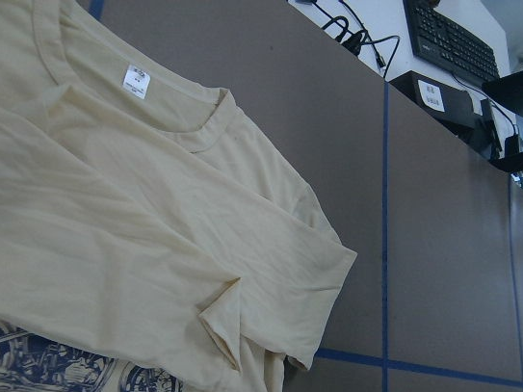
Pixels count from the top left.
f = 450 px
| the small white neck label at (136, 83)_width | 2.0 cm |
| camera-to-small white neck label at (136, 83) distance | 37.8 cm |
